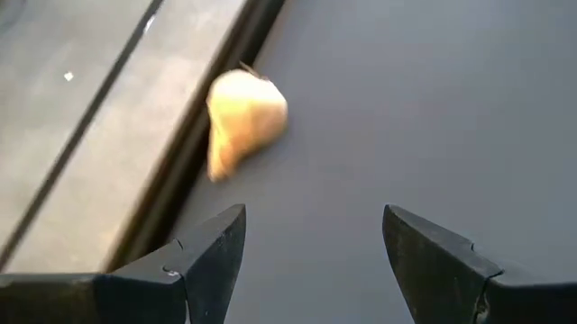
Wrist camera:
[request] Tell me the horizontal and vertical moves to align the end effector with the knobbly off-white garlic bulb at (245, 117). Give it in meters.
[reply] 0.035 left / 0.025 up
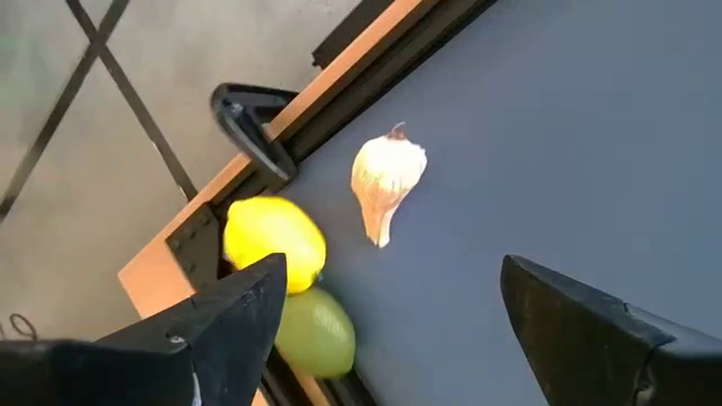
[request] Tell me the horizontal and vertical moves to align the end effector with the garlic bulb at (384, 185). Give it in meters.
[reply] 0.000 left / 0.002 up
